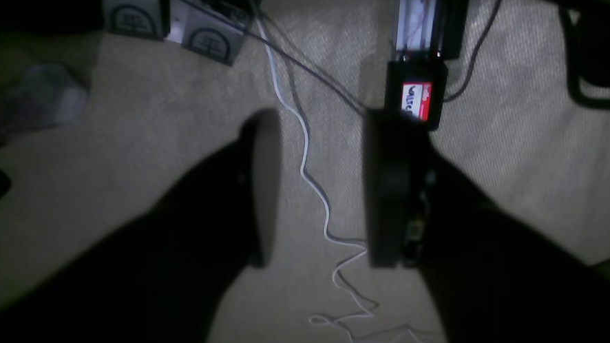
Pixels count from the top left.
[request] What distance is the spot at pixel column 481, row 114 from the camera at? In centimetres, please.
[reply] 40.6 cm
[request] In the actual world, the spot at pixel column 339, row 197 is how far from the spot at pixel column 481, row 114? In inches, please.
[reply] 7.6 in
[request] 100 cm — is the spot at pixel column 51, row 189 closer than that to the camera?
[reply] yep
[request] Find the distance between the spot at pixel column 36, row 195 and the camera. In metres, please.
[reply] 0.494 m
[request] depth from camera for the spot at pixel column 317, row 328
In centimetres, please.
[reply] 64.0 cm
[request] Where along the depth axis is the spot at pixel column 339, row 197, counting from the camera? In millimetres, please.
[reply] 469 mm
